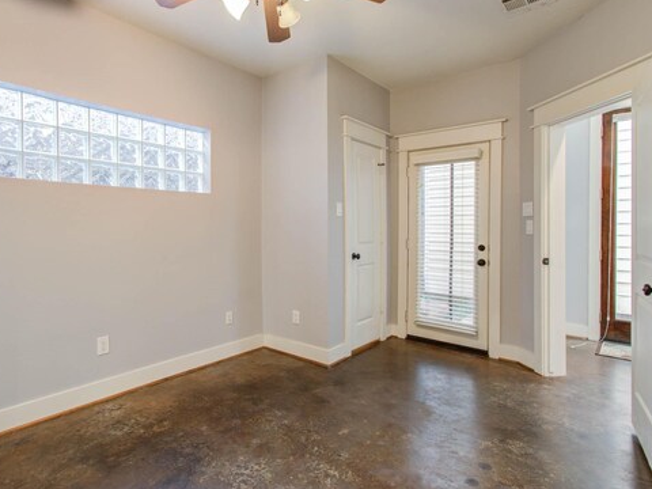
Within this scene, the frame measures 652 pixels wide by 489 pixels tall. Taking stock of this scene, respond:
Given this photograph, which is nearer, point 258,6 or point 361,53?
point 258,6

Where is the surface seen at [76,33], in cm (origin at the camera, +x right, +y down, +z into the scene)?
(-172, -146, 230)

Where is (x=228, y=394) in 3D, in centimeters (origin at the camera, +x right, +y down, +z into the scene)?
(-75, 113, 276)

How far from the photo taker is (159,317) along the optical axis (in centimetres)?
291

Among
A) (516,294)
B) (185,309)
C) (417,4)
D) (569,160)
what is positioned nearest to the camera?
(417,4)

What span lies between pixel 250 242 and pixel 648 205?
291 centimetres

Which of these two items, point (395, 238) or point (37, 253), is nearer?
point (37, 253)

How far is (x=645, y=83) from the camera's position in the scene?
2.17m

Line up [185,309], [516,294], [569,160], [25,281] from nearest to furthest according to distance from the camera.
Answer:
[25,281] → [185,309] → [516,294] → [569,160]

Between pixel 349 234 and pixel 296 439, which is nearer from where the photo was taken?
pixel 296 439

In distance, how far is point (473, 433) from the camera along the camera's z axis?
2405mm

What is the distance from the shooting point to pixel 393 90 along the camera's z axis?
166 inches

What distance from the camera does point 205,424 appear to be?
2338mm

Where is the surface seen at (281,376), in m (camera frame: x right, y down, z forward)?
(-0.39, 1.11, 3.13)

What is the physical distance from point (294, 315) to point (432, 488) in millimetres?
1990

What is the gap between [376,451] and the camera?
2164mm

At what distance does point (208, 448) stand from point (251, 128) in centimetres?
283

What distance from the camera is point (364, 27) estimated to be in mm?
2819

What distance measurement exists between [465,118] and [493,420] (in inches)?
107

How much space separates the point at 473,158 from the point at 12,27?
3846 millimetres

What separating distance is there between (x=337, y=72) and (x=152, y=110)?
1706mm

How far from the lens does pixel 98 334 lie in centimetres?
251

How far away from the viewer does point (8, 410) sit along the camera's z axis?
81.9 inches
